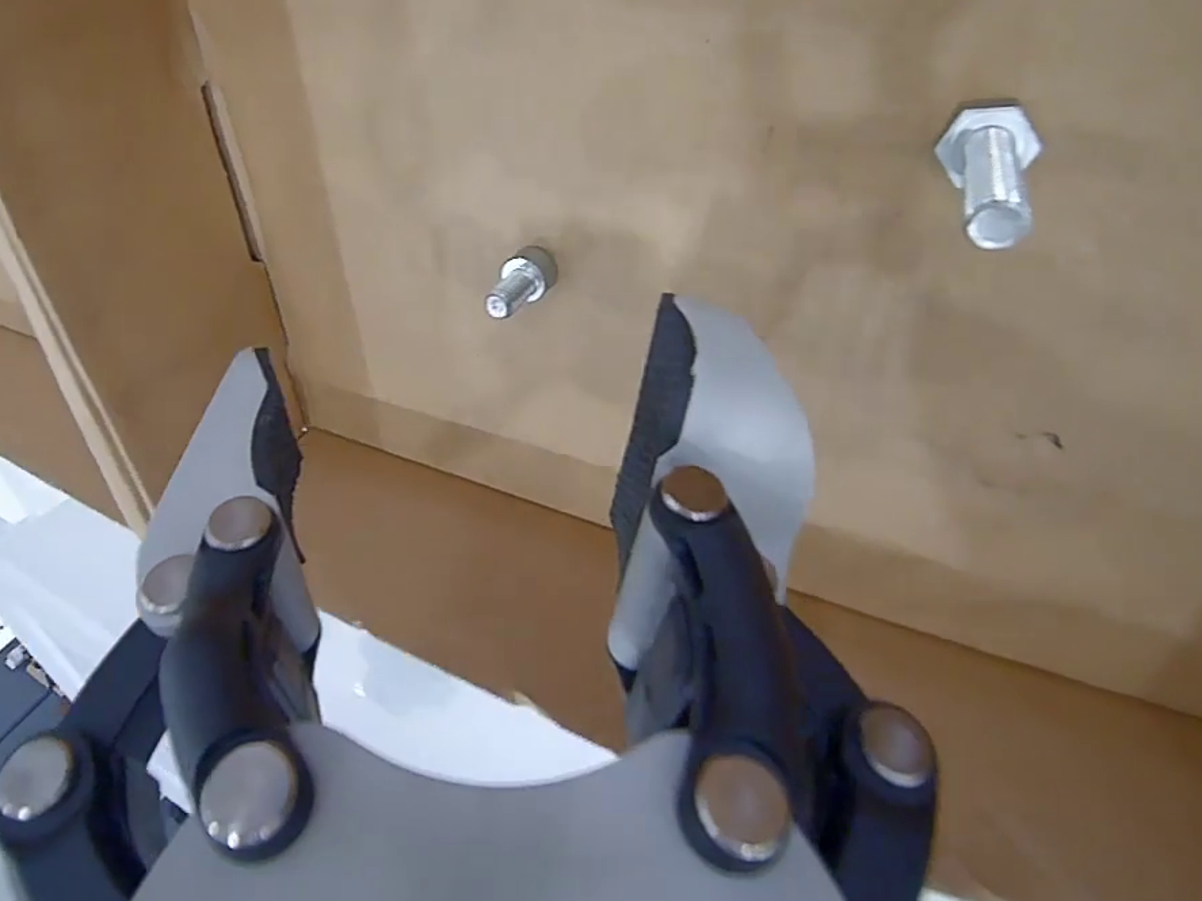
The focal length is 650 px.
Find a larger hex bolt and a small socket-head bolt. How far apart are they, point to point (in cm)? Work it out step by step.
Larger hex bolt: at (993, 187), depth ≈ 8.4 cm
Small socket-head bolt: at (519, 282), depth ≈ 15.7 cm
Gap across the image ≈ 6.3 cm
Depth gap = 15.7 − 8.4 = 7.3 cm
Straight-line distance = √(gap across the image² + depth gap²) = √(6.3² + 7.3²) = 9.6 cm
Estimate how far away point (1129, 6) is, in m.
0.088
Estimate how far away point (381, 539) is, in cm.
20.6
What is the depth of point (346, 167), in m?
0.180
